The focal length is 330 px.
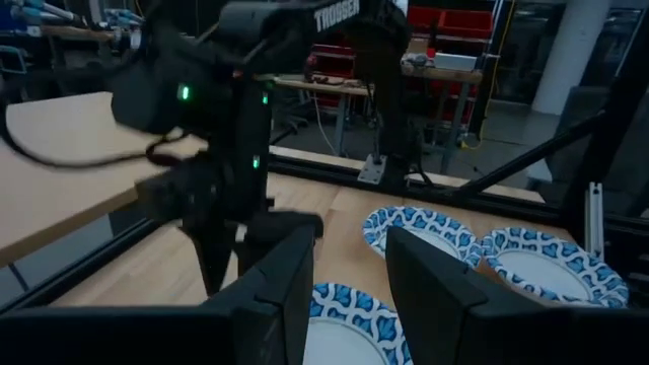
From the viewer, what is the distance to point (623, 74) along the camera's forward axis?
20.91 inches

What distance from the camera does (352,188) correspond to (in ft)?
2.487

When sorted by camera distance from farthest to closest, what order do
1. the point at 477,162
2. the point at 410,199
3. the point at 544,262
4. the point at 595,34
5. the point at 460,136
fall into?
the point at 595,34 > the point at 460,136 > the point at 477,162 > the point at 410,199 > the point at 544,262

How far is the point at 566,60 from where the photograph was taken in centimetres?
414.2

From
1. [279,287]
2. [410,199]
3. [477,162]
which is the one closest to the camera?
[279,287]

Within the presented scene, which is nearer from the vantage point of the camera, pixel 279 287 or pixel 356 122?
pixel 279 287

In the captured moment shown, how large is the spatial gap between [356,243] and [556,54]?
5.010m

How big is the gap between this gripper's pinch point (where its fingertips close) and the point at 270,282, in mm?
47

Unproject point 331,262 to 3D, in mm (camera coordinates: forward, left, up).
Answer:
(510, -7, -118)

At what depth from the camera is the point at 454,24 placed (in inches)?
130.67

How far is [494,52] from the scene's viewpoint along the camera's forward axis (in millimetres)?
3421

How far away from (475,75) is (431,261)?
8.064ft

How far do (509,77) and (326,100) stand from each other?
113.65 inches

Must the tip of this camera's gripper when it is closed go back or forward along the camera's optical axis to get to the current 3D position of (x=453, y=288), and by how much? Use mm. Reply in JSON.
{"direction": "back", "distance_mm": 43}

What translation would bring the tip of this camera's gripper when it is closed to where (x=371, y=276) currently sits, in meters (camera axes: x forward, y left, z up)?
(0.377, -0.057, -0.115)

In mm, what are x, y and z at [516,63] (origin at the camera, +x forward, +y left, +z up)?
(4469, -2609, 1684)

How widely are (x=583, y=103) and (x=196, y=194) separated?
160.9 centimetres

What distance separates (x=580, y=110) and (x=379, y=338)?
57.51 inches

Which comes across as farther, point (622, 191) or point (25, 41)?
point (25, 41)

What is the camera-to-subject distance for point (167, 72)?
0.733 feet

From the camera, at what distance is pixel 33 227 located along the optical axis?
0.471 meters

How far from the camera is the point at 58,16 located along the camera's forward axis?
3.120m

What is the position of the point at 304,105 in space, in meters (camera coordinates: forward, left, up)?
(3.632, 0.243, 0.884)

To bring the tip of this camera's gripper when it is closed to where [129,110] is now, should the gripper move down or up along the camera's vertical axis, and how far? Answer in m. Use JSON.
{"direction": "up", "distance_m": 0.072}

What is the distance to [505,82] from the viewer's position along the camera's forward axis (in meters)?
4.612

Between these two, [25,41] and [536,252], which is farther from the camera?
[25,41]

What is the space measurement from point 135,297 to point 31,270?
151mm
